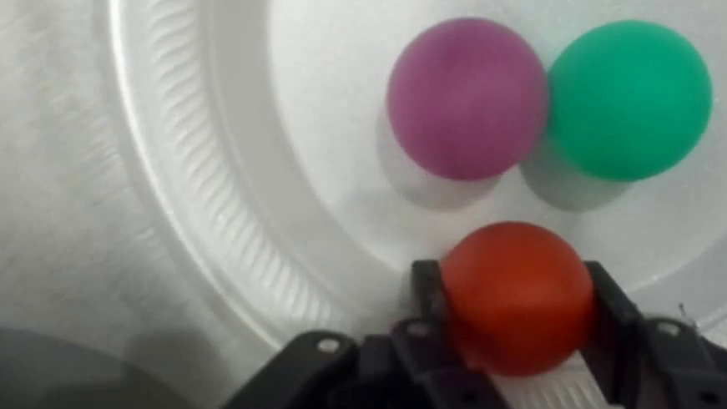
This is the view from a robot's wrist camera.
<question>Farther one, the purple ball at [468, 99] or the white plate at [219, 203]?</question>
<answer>the white plate</answer>
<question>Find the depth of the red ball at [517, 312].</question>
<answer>roughly 137 mm</answer>
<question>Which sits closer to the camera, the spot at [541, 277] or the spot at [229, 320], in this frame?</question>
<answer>the spot at [541, 277]</answer>
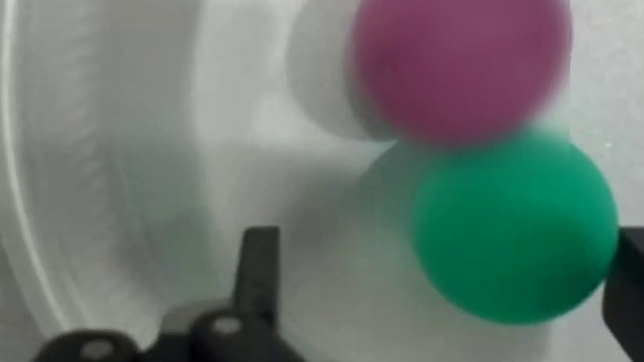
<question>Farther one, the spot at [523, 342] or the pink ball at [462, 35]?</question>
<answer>the spot at [523, 342]</answer>
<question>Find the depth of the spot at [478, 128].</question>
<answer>roughly 150 mm</answer>
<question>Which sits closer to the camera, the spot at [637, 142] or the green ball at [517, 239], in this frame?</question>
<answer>the green ball at [517, 239]</answer>
